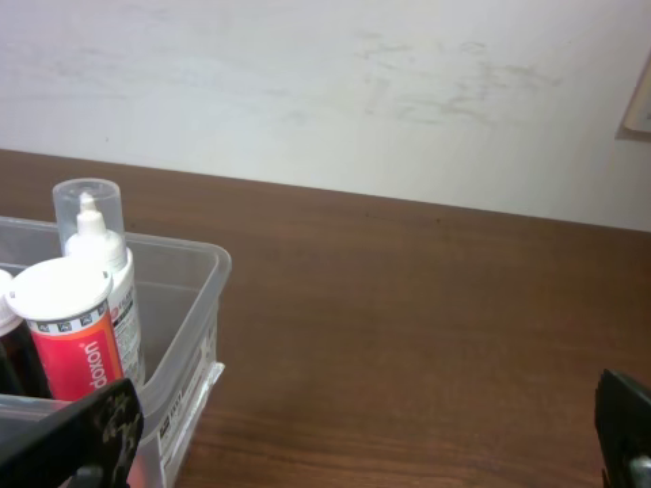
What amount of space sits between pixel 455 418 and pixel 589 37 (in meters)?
0.464

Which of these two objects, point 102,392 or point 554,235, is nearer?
point 102,392

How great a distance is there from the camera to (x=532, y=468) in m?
0.274

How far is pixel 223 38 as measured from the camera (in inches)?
21.22

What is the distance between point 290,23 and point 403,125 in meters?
0.185

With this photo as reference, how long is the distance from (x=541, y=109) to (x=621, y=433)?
1.812 feet

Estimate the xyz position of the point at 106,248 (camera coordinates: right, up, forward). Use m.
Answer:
(-0.114, -0.002, 0.236)

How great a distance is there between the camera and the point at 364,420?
29.6 cm

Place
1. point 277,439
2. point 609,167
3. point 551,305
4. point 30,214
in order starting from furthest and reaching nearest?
1. point 609,167
2. point 30,214
3. point 551,305
4. point 277,439

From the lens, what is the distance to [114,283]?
0.238m

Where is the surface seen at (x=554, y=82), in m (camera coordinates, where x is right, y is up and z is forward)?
(0.281, 0.199, 0.521)

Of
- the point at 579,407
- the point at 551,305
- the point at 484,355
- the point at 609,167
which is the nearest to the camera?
the point at 579,407

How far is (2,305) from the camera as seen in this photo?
0.653 feet

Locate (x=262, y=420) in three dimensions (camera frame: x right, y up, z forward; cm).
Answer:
(-4.1, -11.6, 29.1)

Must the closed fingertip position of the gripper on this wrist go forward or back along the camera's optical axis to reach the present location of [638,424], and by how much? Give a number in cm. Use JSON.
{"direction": "back", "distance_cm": 2.3}

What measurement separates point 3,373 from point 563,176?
0.619 m

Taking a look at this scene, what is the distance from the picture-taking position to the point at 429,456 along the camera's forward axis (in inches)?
10.88

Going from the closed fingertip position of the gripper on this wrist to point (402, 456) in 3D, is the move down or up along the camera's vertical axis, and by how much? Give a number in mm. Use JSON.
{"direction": "down", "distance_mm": 100}

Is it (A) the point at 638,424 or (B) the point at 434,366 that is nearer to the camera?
(A) the point at 638,424

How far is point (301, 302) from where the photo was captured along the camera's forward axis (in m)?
0.401

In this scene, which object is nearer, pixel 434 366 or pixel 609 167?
pixel 434 366

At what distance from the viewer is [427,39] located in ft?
1.695

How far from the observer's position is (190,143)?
0.607 m

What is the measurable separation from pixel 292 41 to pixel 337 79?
0.069m

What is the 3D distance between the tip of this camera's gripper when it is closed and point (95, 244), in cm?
18.8

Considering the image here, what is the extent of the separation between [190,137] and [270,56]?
0.511 ft

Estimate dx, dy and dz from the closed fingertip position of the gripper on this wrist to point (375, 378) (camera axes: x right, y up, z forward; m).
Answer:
(0.032, -0.067, 0.235)
